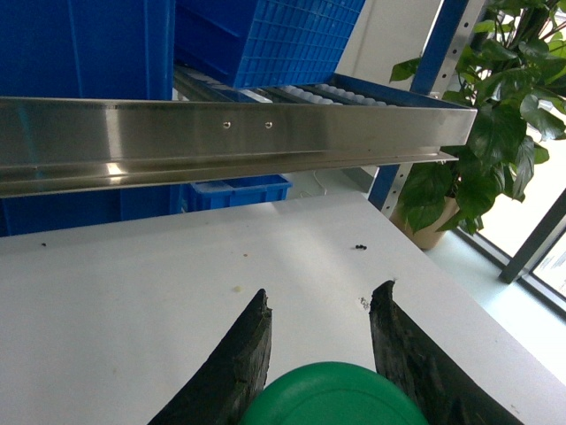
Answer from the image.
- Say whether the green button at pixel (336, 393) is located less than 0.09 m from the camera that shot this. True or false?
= True
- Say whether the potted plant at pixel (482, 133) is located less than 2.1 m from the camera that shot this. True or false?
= True
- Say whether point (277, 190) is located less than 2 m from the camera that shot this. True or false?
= True
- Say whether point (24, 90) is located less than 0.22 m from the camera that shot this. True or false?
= False
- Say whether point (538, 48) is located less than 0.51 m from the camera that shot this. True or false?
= False
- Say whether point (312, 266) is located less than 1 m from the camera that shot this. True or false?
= True
